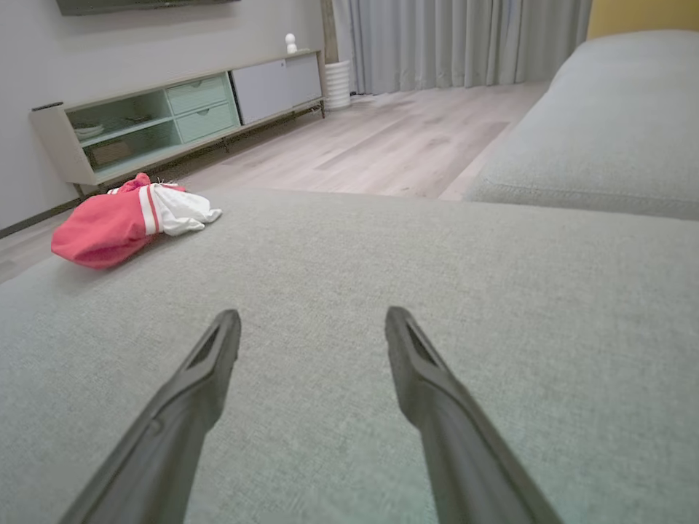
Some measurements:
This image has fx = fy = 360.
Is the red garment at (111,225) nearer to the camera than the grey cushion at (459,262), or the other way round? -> grey cushion
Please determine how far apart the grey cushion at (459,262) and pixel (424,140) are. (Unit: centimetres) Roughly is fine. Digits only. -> 192
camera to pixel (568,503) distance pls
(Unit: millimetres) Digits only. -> 129
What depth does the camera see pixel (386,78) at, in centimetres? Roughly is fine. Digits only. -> 368
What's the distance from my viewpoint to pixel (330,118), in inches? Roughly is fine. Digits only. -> 118
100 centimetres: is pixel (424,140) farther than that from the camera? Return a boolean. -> true
